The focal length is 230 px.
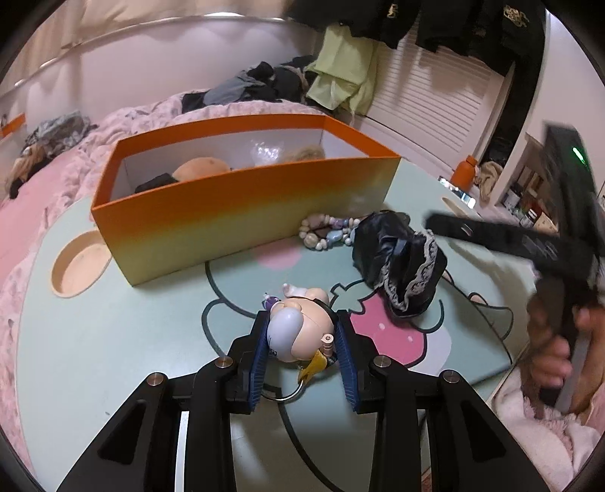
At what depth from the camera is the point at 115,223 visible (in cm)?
9.4

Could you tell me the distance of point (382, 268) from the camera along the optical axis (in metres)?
0.139

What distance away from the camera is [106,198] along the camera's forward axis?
0.344 ft

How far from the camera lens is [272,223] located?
16.0 cm

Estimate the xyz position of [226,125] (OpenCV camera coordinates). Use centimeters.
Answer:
(-7.7, -13.1, 20.0)

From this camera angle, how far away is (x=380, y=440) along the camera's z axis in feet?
0.144

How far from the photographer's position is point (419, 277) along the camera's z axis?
112mm

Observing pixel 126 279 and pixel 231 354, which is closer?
pixel 231 354

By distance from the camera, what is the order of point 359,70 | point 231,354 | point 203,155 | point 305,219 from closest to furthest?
point 231,354, point 305,219, point 203,155, point 359,70

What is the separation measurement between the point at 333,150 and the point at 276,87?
96.1cm

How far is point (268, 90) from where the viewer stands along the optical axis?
2.790 ft

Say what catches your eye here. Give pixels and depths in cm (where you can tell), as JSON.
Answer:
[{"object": "doll keychain", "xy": [299, 333], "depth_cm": 9.8}, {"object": "bed", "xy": [132, 121]}, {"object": "bead bracelet", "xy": [329, 231]}, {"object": "orange box", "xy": [242, 216], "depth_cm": 14.1}, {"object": "metal ring", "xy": [292, 395]}, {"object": "bench", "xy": [114, 360]}]

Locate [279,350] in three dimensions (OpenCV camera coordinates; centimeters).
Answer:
(-1.0, 4.3, 9.7)

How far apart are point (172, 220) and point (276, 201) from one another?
0.219 feet

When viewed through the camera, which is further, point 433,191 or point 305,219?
point 433,191

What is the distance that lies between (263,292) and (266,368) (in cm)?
5.0

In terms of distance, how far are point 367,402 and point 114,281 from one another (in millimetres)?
175

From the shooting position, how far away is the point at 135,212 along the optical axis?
98mm
